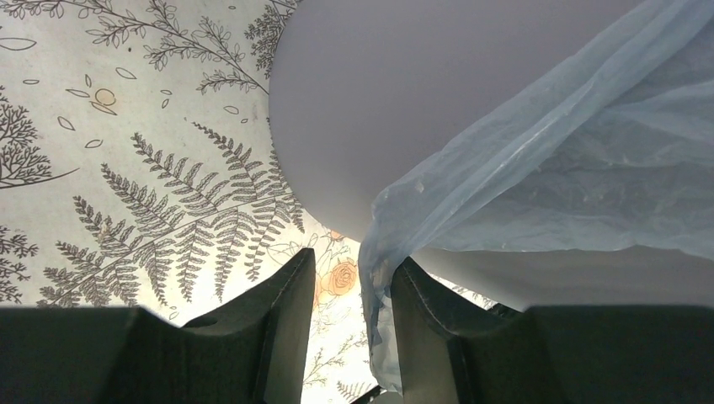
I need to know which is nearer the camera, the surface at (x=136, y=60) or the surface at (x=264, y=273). surface at (x=136, y=60)
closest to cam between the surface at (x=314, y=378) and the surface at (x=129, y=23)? surface at (x=129, y=23)
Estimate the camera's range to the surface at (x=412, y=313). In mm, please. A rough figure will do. 90
